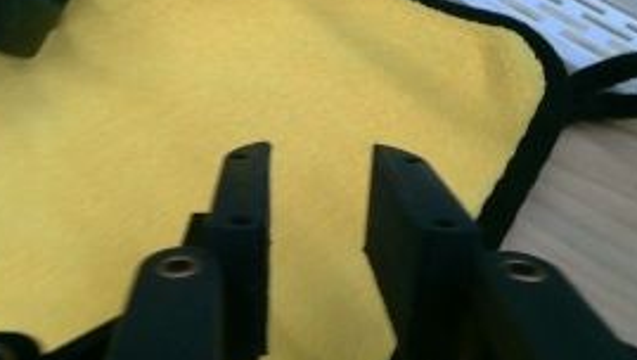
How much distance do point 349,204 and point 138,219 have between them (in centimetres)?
6.5

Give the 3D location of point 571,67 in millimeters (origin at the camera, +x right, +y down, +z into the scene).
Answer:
(96, -43, 203)

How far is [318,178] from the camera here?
16.8 cm

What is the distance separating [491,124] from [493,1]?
72mm

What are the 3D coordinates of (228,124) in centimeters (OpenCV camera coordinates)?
(-3.1, -1.9, 17.7)

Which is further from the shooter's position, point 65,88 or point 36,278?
point 65,88

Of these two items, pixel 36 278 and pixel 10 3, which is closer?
pixel 36 278

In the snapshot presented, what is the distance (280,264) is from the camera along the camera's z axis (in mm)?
147

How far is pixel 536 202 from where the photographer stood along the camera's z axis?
0.18 metres

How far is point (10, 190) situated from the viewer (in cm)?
15.1

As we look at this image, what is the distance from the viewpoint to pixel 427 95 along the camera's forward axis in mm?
193

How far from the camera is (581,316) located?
64mm

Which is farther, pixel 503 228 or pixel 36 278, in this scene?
pixel 503 228

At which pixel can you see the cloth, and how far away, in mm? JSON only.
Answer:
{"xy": [133, 124], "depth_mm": 171}

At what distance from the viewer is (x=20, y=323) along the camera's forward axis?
4.58 inches

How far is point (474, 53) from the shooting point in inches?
7.87

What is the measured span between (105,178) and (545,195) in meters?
0.15
